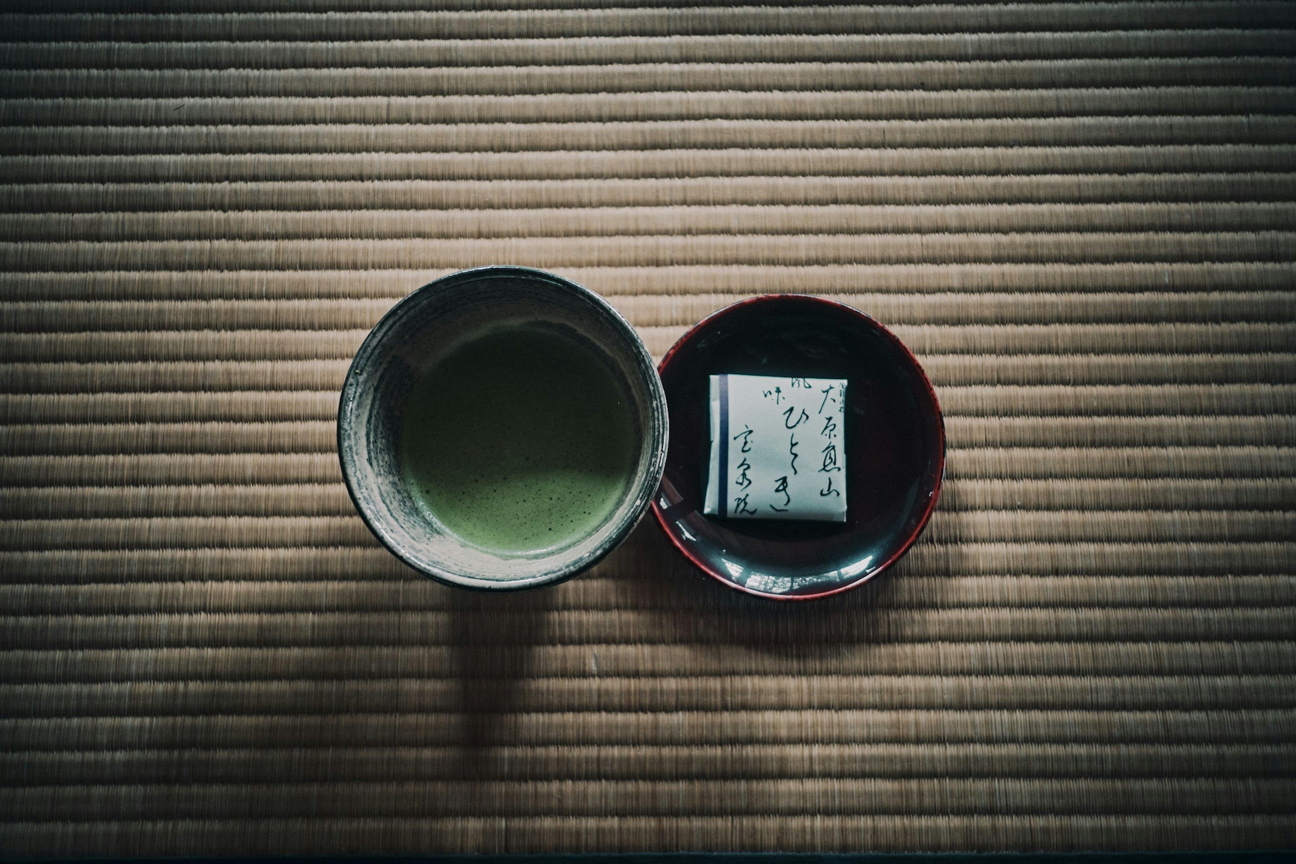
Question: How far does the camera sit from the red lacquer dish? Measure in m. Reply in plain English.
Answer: I'd estimate 0.341 meters.

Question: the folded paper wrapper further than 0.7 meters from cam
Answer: no

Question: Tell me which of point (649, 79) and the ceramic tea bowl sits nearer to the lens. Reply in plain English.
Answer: The ceramic tea bowl, it seems.

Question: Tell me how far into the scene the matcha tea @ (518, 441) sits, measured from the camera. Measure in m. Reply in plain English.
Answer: It's about 0.305 meters away.

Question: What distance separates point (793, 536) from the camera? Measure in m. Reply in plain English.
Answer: Estimated at 0.340 meters.

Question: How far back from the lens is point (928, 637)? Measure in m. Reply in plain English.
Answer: Somewhere near 0.351 meters.

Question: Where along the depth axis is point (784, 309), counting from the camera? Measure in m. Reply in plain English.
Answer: Estimated at 0.340 meters.

